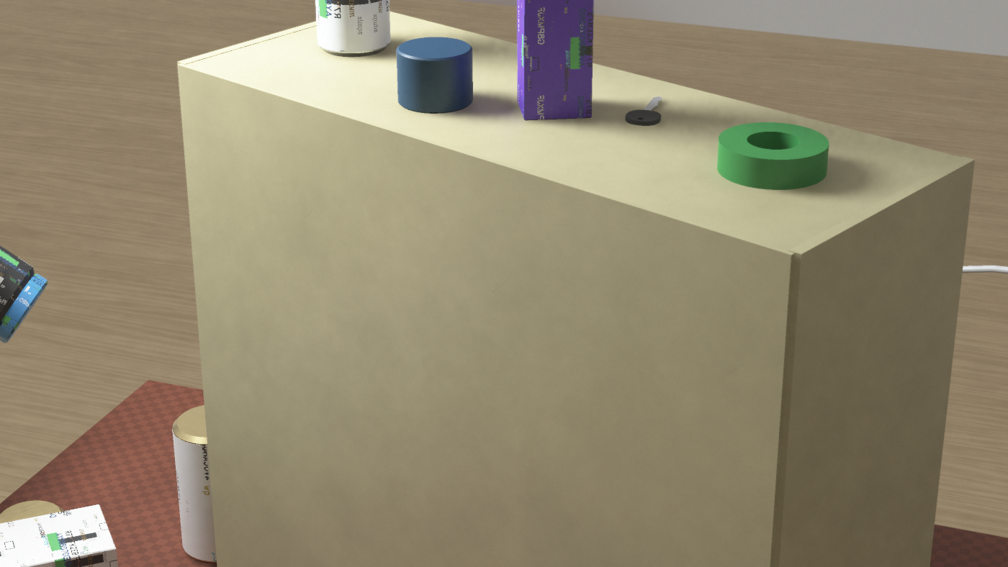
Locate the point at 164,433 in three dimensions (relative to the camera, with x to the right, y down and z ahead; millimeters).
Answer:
(-325, 144, 1753)

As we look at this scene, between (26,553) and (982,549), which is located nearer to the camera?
(26,553)

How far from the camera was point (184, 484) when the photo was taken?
4.990 feet

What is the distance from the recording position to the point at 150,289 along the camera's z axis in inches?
161.69

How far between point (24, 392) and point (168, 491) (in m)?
2.108

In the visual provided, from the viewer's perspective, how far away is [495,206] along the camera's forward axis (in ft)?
3.719

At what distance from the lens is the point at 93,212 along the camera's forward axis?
452.5cm

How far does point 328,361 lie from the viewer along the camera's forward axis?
1.295 meters

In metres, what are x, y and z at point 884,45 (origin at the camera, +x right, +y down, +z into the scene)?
(1.201, -0.751, 5.780)

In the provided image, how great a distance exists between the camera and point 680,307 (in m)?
1.057

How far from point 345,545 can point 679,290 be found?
414 millimetres

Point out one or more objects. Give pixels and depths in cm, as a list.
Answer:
- cylinder (435, 75): 119.3 cm
- key (645, 114): 119.3 cm

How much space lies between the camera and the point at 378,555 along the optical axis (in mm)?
1328

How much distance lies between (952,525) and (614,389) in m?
2.231

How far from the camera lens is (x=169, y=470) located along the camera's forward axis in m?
1.690

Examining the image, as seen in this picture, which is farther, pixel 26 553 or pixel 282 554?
pixel 282 554

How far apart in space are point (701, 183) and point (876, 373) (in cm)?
15.6
